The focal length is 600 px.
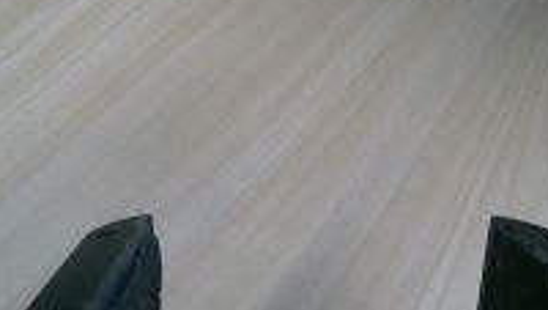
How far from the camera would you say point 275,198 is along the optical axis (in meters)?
0.173

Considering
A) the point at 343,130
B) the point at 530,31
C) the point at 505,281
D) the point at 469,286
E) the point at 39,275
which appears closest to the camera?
the point at 505,281

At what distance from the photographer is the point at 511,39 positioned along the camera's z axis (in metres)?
0.238

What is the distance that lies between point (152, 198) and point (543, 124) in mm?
142

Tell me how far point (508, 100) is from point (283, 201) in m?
0.099

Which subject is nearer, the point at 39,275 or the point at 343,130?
the point at 39,275

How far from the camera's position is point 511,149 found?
0.672 feet

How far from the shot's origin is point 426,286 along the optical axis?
0.167m

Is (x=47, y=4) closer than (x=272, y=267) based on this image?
No

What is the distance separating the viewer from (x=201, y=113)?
18.4 cm

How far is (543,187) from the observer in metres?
0.198

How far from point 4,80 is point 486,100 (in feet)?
0.522

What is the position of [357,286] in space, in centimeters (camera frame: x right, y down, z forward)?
(2.3, 3.7, 16.2)

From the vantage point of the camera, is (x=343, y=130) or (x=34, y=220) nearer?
(x=34, y=220)

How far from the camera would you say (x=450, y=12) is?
23.9 centimetres

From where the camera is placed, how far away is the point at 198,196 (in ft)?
0.550

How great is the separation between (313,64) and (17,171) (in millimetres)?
101

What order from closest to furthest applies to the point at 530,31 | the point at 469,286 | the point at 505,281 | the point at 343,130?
the point at 505,281, the point at 469,286, the point at 343,130, the point at 530,31

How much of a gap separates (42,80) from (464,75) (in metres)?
0.143

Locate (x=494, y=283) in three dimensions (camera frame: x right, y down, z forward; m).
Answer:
(0.036, 0.021, 0.095)

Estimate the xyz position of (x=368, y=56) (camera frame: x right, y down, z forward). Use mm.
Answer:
(33, -34, 214)

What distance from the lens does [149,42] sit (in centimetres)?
19.6
